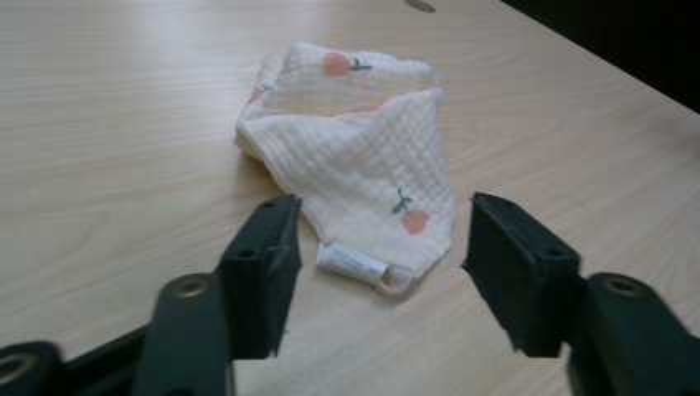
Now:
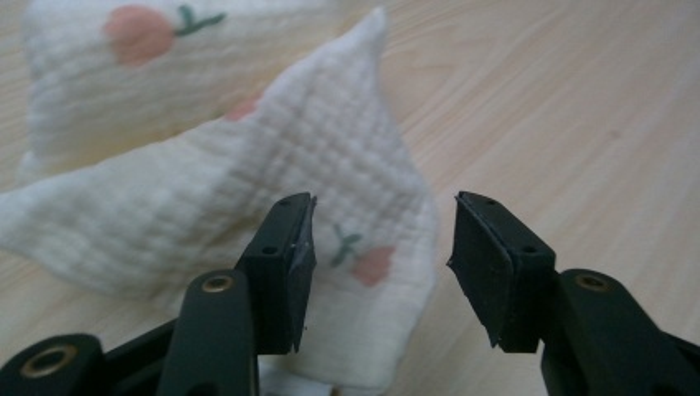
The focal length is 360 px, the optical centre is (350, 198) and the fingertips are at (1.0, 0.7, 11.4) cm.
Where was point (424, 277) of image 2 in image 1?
[445, 238]
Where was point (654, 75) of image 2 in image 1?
[613, 177]
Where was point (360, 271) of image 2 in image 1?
[407, 222]
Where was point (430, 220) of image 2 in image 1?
[452, 209]
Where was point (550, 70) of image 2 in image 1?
[539, 158]
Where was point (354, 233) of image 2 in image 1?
[408, 197]
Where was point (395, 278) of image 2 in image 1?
[427, 233]
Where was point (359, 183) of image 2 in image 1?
[417, 167]
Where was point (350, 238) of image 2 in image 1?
[406, 198]
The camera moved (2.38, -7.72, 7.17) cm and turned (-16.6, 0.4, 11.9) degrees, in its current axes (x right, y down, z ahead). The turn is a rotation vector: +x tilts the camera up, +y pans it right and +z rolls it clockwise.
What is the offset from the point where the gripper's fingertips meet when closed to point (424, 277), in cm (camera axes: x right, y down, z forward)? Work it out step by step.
Same point in image 1: (445, 238)
Lens distortion: small
Corrected for the turn = (445, 238) rotated by (16.6, -0.4, -11.9) degrees = (439, 113)
Parallax in y = 113 - 277 = -164 px
Pixels from centre = 113 - 198 = -85 px
Depth = (focal length · move down - pixels from centre · move ahead) / parallax = (360 · (-7.72) - (-85) · 7.17) / (-164) = (-2779.2 - (-609.45)) / (-164) = -2169.75 / (-164) = 13.2 cm
Right of the camera = (x - centre x) · depth / focal length = (424 - 350) · 13.2 / 360 = 2.7 cm
Down from the camera = (y - centre y) · depth / focal length = (277 - 198) · 13.2 / 360 = 2.9 cm
From the fingertips = (right, down, depth) - fingertips = (2.7, 2.9, 13.2) - (1.0, 0.7, 11.4) = (1.7, 2.2, 1.8) cm
Is that point where the fingertips would close? no
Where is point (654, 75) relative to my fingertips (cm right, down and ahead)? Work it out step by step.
Same point in image 1: (613, 177)
Lens distortion: small
Corrected for the turn = (613, 177) rotated by (16.6, -0.4, -11.9) degrees = (609, 9)
Parallax in y = 9 - 75 = -66 px
Pixels from centre = 9 - 198 = -189 px
Depth = (focal length · move down - pixels from centre · move ahead) / parallax = (360 · (-7.72) - (-189) · 7.17) / (-66) = (-2779.2 - (-1355.13)) / (-66) = -1424.07 / (-66) = 21.6 cm
Right of the camera ≈ 18.5 cm
Down from the camera ≈ -7.5 cm
From the fingertips = (right, down, depth) - fingertips = (18.5, -7.5, 21.6) - (1.0, 0.7, 11.4) = (17.5, -8.2, 10.2) cm
Is that point where the fingertips would close? no
